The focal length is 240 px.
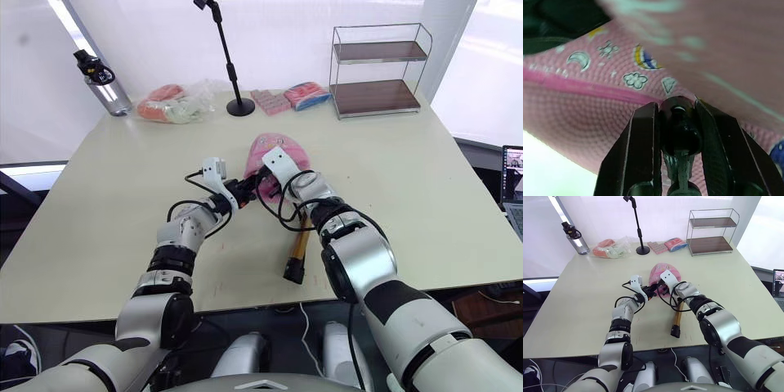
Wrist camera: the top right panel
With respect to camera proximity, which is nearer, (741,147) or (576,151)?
(741,147)

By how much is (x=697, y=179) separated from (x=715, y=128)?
0.037 meters

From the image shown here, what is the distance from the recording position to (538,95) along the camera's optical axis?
90 mm

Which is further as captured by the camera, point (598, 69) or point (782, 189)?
point (598, 69)

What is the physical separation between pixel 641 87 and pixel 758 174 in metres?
0.055

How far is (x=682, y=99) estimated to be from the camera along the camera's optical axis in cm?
9.9

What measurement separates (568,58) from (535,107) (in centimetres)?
2.3

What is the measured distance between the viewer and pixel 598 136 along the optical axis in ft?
0.325

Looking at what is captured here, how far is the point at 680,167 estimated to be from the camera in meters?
0.088

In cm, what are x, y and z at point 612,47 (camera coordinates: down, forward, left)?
(-1.9, 9.1, 1.5)

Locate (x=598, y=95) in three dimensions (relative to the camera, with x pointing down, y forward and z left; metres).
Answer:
(-0.001, 0.096, 0.022)

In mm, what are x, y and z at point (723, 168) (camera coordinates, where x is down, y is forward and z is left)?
(18, 64, -19)

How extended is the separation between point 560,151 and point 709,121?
60 mm

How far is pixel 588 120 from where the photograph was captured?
9.7 cm

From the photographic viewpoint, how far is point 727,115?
0.262 ft

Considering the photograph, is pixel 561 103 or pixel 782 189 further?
pixel 561 103

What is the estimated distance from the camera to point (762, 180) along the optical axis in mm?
60

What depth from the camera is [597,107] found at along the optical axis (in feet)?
0.318

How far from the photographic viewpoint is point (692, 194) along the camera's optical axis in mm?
92

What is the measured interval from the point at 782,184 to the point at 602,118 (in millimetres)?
67
